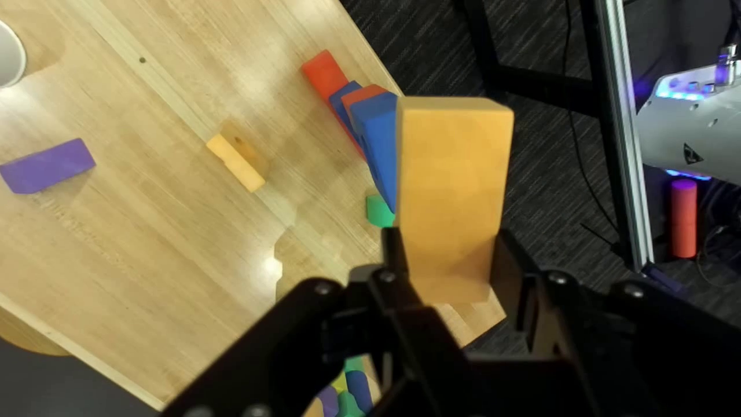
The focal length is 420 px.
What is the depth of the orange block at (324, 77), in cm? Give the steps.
Physical size ≈ 3.8 cm
Edge pixels: (313, 86), (339, 67)
Apparent size = √((339 − 313)² + (86 − 67)²) = 32 px
Depth = focal length × physical size / apparent size = 420 × 3.8 / 32 = 49.9 cm
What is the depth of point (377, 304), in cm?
11.1
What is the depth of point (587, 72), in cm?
162.8
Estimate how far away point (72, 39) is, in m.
0.474
